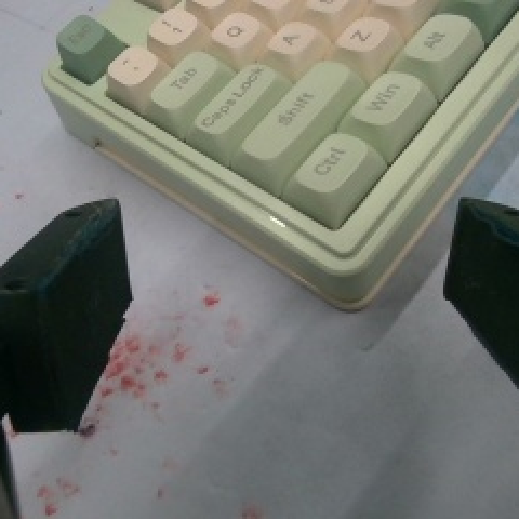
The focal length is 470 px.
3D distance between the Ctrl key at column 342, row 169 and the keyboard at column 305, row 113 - 2.1 cm
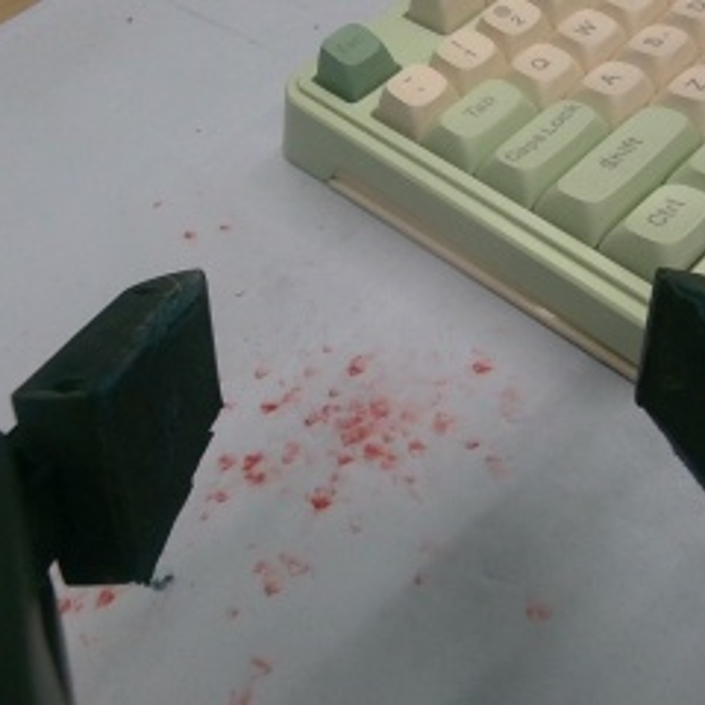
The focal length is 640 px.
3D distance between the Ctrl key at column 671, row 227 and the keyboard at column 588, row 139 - 3.5 cm
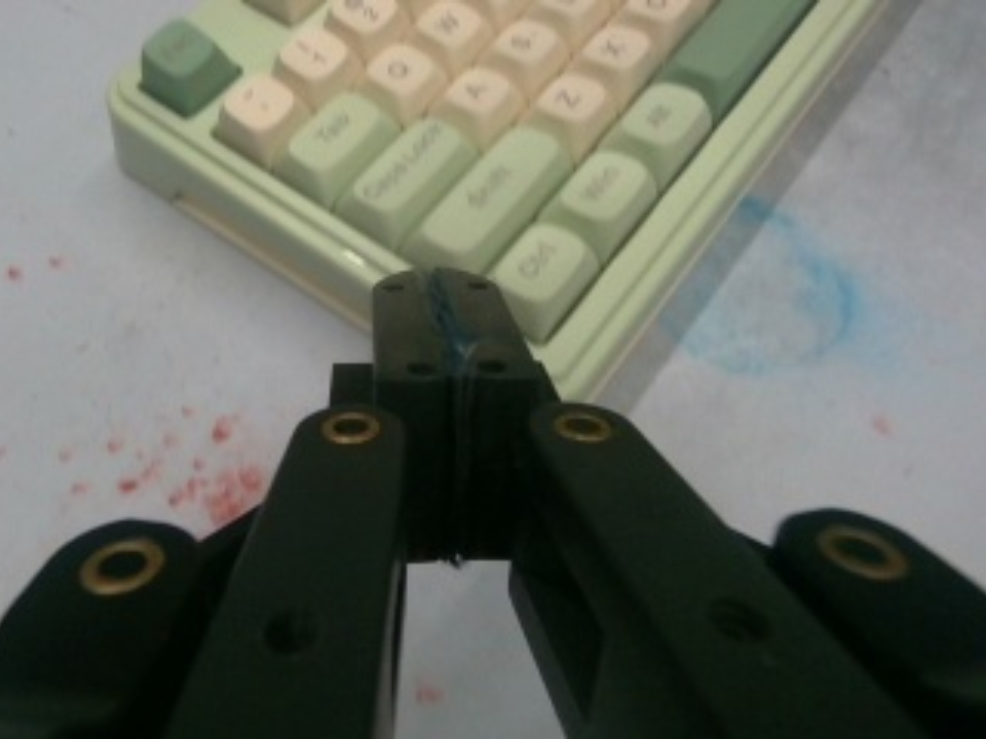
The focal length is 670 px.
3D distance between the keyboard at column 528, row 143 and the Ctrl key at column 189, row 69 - 8.2 cm
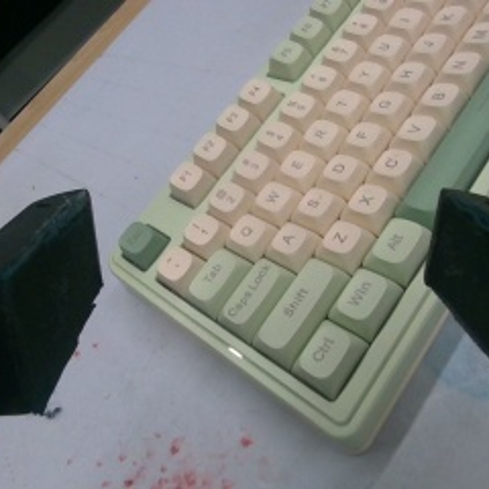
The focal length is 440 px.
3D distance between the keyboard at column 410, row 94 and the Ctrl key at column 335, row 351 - 11.9 cm
